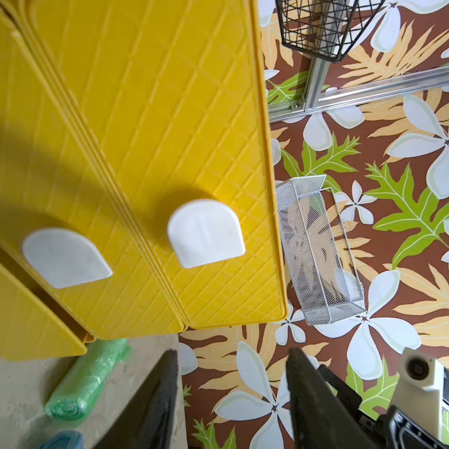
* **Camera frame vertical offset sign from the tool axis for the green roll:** down
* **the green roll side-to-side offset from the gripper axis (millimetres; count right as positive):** -144
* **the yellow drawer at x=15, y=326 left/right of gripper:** left
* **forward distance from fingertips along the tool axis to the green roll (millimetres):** 76
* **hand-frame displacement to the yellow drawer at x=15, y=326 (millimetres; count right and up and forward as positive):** [-143, -43, 54]
